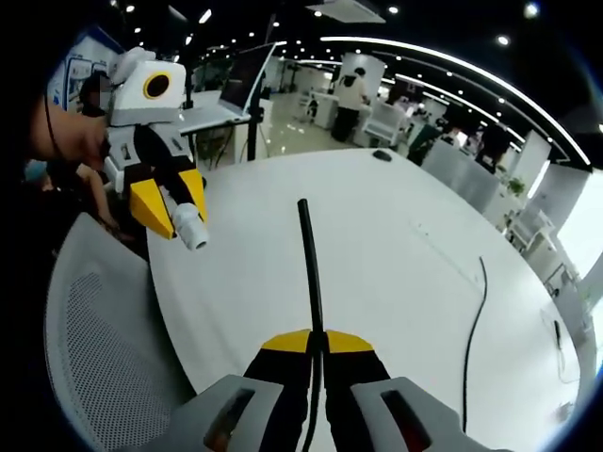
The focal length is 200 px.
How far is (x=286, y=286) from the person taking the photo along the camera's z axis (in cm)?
30.4

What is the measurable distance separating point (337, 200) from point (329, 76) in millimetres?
5582

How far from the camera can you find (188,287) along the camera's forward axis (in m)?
0.261

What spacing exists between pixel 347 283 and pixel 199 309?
0.241 meters

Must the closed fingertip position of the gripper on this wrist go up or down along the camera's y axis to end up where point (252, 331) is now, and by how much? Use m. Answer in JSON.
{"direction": "down", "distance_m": 0.072}

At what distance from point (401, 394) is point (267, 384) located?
4.5 centimetres

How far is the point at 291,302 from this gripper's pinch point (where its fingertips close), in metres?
0.169

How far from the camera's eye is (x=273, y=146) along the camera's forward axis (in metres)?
2.665

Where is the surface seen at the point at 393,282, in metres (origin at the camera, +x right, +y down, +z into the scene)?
(0.158, 0.092, 0.350)

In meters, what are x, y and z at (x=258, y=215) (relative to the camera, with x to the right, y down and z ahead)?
(-0.109, -0.039, 0.410)

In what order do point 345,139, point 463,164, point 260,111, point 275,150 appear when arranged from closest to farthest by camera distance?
point 260,111
point 463,164
point 275,150
point 345,139

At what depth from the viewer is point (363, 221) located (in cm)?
46.5

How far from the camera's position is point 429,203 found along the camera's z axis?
635 millimetres

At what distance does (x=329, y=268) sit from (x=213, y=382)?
26.2cm

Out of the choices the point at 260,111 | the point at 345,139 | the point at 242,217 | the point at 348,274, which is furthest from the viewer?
the point at 345,139

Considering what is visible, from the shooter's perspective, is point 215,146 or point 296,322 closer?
point 296,322

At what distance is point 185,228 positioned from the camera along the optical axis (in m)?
0.112

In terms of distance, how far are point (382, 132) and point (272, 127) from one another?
6.894ft

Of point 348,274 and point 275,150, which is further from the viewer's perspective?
point 275,150

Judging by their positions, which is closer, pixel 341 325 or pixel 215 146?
pixel 341 325

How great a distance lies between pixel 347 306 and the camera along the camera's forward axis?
0.298m

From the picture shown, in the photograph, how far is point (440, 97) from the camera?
395.3 cm

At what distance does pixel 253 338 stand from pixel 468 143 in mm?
3469

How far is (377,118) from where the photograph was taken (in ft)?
7.824

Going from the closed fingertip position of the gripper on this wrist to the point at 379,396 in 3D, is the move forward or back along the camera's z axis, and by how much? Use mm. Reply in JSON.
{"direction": "back", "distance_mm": 81}

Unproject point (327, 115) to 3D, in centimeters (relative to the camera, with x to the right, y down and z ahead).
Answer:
(34.4, -240.0, 352.0)

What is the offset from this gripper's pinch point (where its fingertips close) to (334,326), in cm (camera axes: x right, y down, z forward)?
(3.2, 7.4, 14.4)
